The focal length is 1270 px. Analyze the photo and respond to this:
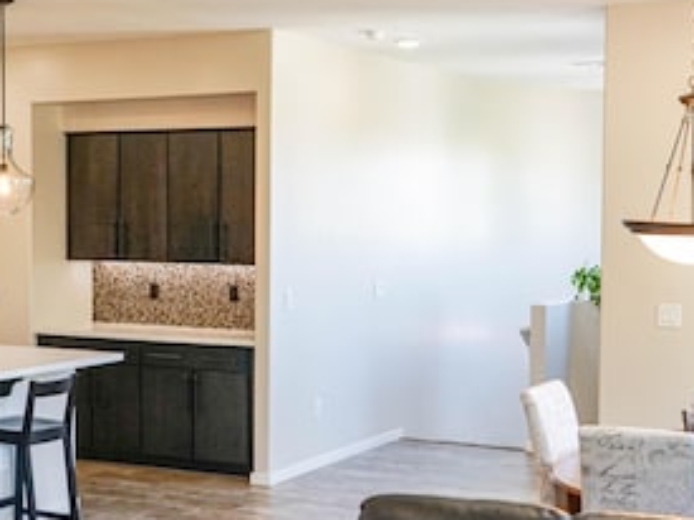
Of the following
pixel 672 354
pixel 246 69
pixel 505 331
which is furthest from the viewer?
pixel 505 331

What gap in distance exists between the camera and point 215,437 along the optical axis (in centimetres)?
811

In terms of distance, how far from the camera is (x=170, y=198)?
8.56 m

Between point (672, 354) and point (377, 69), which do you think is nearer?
point (672, 354)

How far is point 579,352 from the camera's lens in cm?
895

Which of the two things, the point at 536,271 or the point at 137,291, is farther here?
the point at 536,271

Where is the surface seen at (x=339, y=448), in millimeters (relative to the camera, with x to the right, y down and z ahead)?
(-51, 1287, 8662)

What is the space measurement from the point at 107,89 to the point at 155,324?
170cm

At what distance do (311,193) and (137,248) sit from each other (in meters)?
1.36

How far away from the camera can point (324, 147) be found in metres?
8.29

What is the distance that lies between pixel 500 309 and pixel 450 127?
62.9 inches

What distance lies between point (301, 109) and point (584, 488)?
436cm

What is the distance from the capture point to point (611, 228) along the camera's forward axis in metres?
6.73

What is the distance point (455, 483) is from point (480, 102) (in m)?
3.56

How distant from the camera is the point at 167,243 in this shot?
8576 millimetres

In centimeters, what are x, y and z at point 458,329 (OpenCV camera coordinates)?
(88, 55, 1007)

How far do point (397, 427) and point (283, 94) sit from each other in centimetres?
288

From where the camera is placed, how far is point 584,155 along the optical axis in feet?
36.4

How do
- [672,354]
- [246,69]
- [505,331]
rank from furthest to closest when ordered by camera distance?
[505,331] → [246,69] → [672,354]

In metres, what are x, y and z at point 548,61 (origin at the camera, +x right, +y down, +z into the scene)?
(1.47, -1.44, 9.26)

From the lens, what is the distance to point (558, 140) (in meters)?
10.9

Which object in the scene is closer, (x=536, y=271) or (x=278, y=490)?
(x=278, y=490)

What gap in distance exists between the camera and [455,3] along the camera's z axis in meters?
6.72
